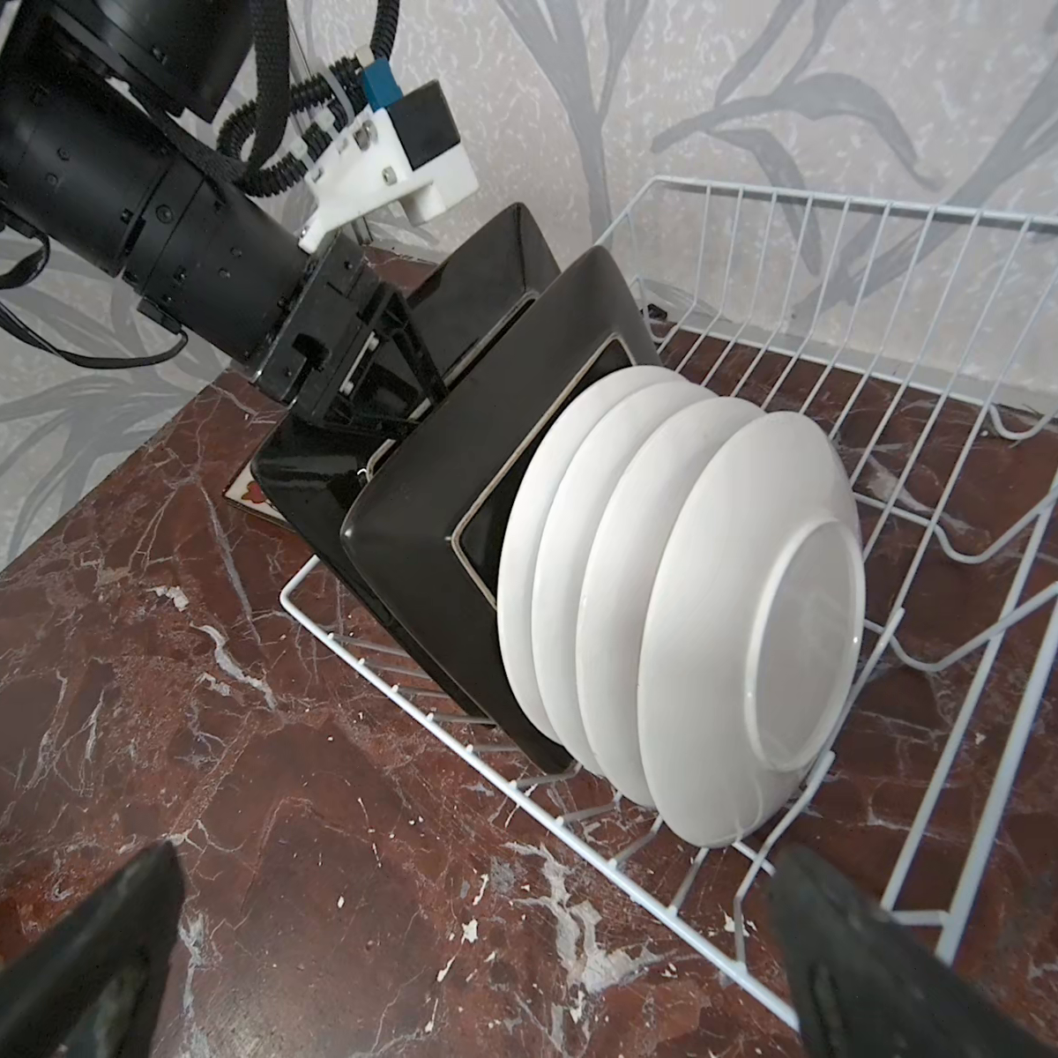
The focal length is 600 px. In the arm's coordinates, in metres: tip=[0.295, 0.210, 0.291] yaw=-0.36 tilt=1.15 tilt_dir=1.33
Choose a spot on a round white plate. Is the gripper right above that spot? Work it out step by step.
Round white plate: at (656, 482)
Going straight down, the gripper lands at: (601, 981)
Gap right in the picture ≈ 0.059 m
Gap up in the picture ≈ 0.154 m
Picture right, in the arm's axes = (cos(yaw), sin(yaw)) = (cos(-0.36), sin(-0.36)) = (0.936, -0.352)
Picture up, in the arm's axes = (-sin(yaw), cos(yaw)) = (0.352, 0.936)
Move = gap right * picture right + gap up * picture up = 0.059 * (0.936, -0.352) + 0.154 * (0.352, 0.936) = (0.109, 0.123) m
New position = tip + move = (0.295, 0.210) + (0.109, 0.123) = (0.404, 0.333) m
Length of the move = sqrt(0.109^2 + 0.123^2) = 0.164 m
Lined up (within 0.02 m)? 0.164 >= 0.02, so no
